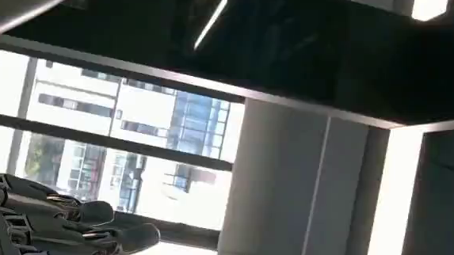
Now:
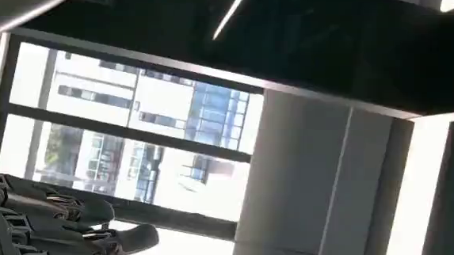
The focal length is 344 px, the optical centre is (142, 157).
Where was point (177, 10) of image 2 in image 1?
[156, 18]
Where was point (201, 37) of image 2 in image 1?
[182, 46]
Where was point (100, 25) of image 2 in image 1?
[76, 33]
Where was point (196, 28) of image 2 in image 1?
[177, 37]
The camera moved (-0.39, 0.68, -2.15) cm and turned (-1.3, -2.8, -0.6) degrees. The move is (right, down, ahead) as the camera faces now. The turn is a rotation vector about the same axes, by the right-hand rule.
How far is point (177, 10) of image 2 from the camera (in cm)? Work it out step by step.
In image 1: (156, 18)
Lens distortion: small
With the camera's turn undone = (156, 18) rotated by (1.3, 2.8, 0.6) degrees = (175, 9)
Disparity in x = 175 - 177 = -2 px, too small to triangulate
Estimated depth ≈ 45.4 cm
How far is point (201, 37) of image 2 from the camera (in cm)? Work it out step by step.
In image 1: (182, 46)
Lens distortion: small
With the camera's turn undone = (182, 46) rotated by (1.3, 2.8, 0.6) degrees = (201, 37)
Disparity in x = 201 - 201 = 0 px, too small to triangulate
Estimated depth ≈ 46.3 cm
